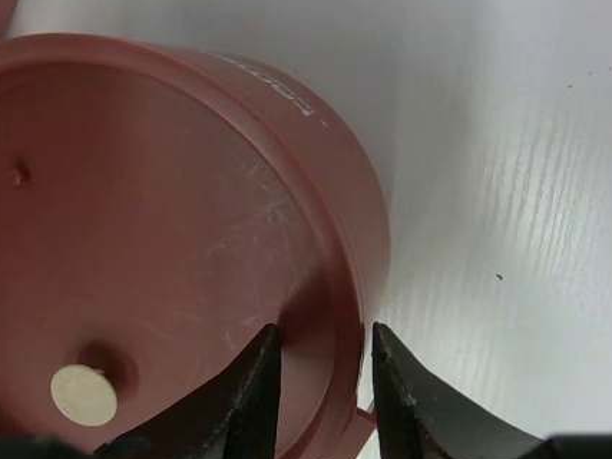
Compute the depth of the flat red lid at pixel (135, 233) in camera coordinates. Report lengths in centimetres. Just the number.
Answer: 15.0
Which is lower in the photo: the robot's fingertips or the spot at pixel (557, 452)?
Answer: the spot at pixel (557, 452)
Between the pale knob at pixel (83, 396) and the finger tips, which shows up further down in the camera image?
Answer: the pale knob at pixel (83, 396)
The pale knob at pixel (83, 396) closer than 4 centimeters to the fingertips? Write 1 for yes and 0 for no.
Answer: 0
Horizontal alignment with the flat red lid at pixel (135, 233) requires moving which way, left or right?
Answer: left
